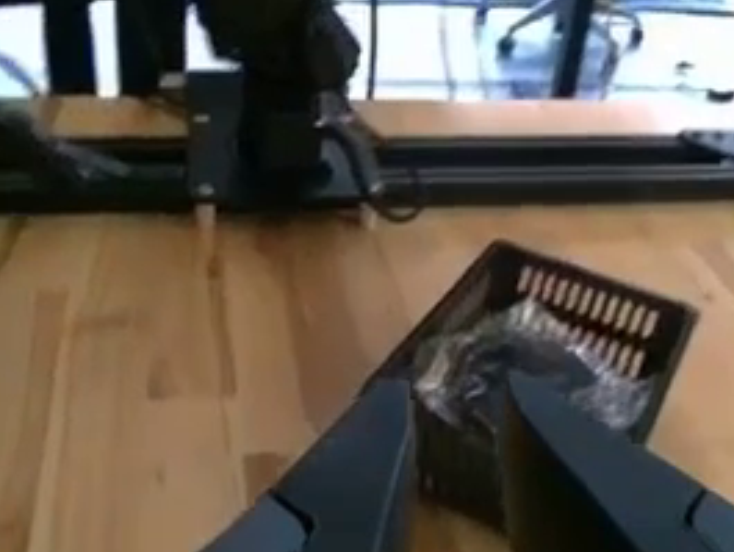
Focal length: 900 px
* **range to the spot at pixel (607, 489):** 75 millimetres
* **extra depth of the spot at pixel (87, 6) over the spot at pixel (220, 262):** 336 millimetres
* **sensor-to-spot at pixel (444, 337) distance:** 431 millimetres
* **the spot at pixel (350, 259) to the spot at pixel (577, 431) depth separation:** 470 millimetres
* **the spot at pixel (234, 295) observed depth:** 515 millimetres
